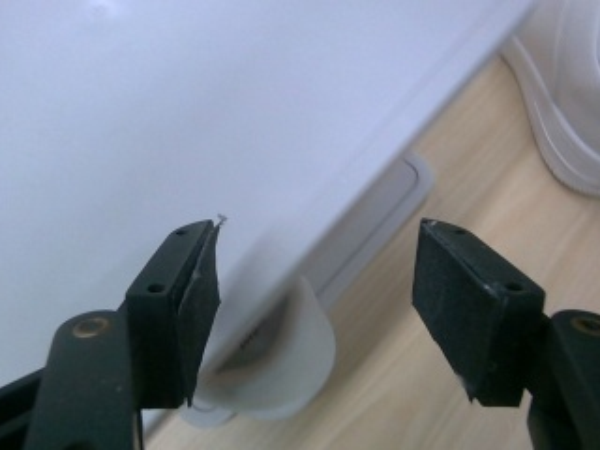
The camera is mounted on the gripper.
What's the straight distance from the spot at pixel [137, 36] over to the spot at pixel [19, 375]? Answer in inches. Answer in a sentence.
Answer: The direct distance between the spot at pixel [137, 36] and the spot at pixel [19, 375] works out to 4.8 inches.
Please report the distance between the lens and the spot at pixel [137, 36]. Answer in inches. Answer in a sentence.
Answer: The spot at pixel [137, 36] is at a depth of 5.9 inches.
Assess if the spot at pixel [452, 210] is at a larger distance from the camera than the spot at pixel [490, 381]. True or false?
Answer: true
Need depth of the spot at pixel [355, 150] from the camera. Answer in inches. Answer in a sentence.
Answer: The z-distance from the camera to the spot at pixel [355, 150] is 5.1 inches.
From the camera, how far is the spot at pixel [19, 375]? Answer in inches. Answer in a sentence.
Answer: From the viewpoint of this photo, the spot at pixel [19, 375] is 4.1 inches away.
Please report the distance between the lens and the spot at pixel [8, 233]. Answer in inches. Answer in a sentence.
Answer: The estimated depth of the spot at pixel [8, 233] from the camera is 4.9 inches.
